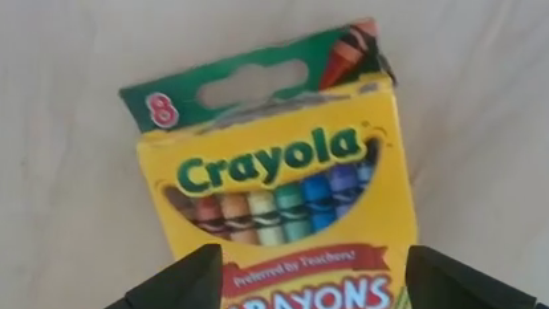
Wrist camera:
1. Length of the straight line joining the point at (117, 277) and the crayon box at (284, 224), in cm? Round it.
Looks like 7 cm.
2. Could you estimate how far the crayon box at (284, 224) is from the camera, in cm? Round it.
About 11 cm.
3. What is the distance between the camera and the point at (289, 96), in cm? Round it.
Approximately 12 cm.
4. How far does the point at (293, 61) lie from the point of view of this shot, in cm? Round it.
Around 12 cm.
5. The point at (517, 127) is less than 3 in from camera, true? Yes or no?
No.
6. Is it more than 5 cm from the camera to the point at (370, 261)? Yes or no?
Yes.
